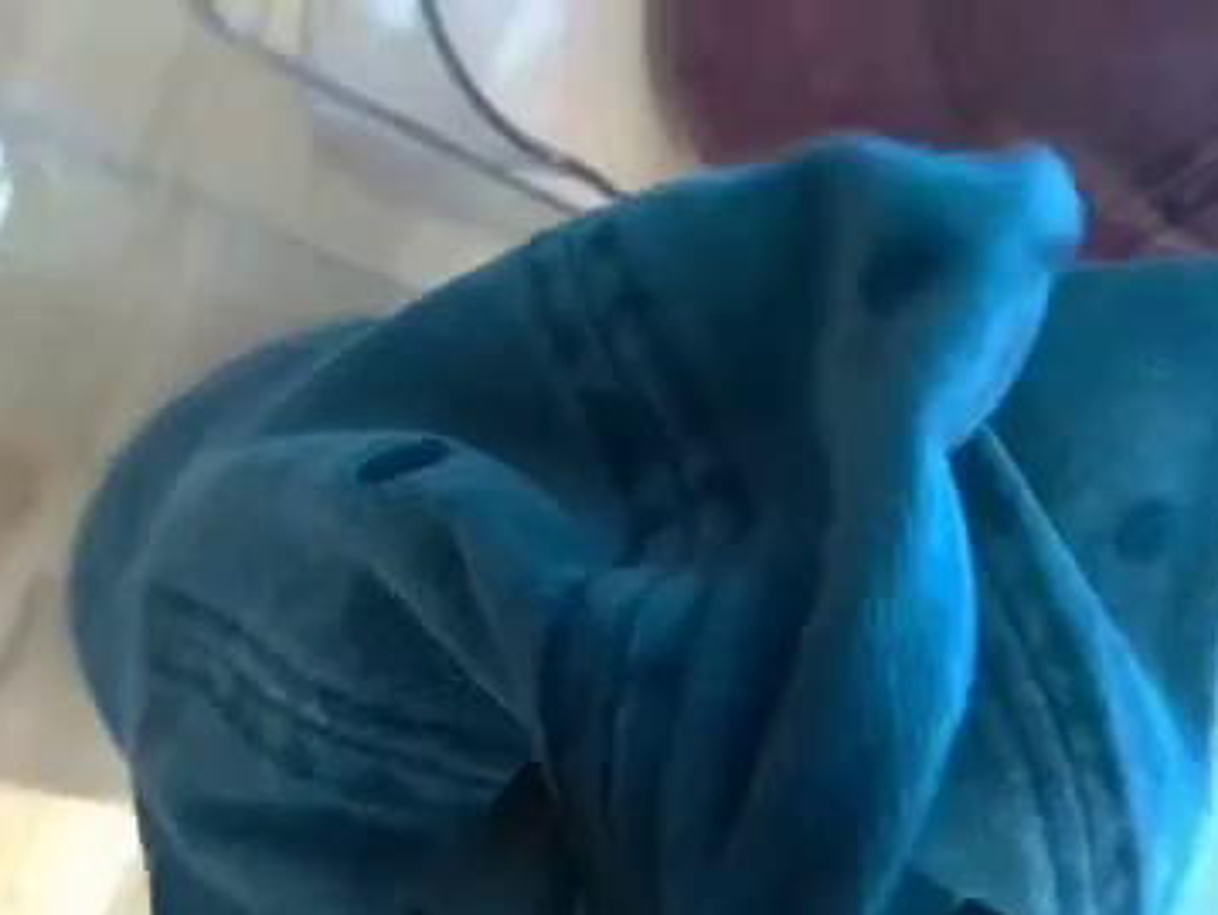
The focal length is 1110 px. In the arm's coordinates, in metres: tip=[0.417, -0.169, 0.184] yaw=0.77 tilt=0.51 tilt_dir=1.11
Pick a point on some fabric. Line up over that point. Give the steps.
Fabric: pixel (474, 576)
Where the gripper would land: (234, 557)
Gap right in the picture ≈ -0.017 m, ignoring height (the point only appears right of the landing spot because of the viewpoint)
Gap up in the picture ≈ 0.024 m
Picture right, in the arm's axes = (cos(yaw), sin(yaw)) = (cos(0.77), sin(0.77)) = (0.718, 0.696)
Picture up, in the arm's axes = (-sin(yaw), cos(yaw)) = (-0.696, 0.718)
Move = gap right × picture right + gap up × picture up = -0.017 × (0.718, 0.696) + 0.024 × (-0.696, 0.718) = (-0.029, 0.005) m
New position = tip + move = (0.417, -0.169) + (-0.029, 0.005) = (0.388, -0.164) m
Distance to move = √((-0.029)² + 0.005²) = 0.029 m
Already lined up (within 0.02 m)? 0.029 ≥ 0.02, so no
